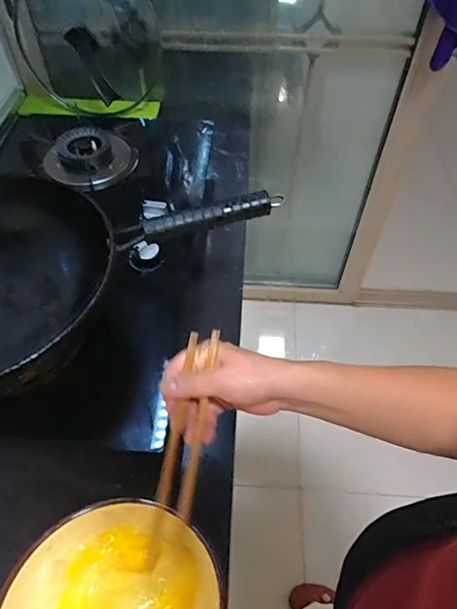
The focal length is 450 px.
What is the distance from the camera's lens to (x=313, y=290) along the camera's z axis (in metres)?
1.606

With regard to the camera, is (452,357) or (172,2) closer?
(172,2)

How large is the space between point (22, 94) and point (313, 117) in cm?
80.7

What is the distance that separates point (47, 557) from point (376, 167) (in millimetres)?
1479

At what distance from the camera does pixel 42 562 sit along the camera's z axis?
396mm

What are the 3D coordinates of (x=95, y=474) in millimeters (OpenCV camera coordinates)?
(-173, 221, 581)

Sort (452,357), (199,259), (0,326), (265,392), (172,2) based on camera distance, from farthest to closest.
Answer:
1. (452,357)
2. (172,2)
3. (199,259)
4. (0,326)
5. (265,392)

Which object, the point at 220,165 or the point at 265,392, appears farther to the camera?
the point at 220,165

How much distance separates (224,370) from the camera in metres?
0.399

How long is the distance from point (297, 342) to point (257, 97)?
942mm

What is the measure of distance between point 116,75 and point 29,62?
19.0 centimetres

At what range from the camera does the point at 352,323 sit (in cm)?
174.2

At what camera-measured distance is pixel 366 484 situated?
121.0 centimetres

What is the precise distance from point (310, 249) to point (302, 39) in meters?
0.814

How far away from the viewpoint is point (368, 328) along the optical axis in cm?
174.7

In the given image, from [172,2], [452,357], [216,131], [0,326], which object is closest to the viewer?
[0,326]

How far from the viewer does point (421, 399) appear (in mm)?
393

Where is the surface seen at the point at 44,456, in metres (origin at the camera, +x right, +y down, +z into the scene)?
(-0.235, 0.195, 0.571)

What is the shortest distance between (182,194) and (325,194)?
63.0 cm

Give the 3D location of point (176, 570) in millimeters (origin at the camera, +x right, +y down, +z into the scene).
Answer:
(-47, 240, 404)

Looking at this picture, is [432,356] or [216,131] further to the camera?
[432,356]

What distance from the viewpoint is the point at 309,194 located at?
64.69 inches

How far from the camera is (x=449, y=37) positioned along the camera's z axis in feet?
2.818
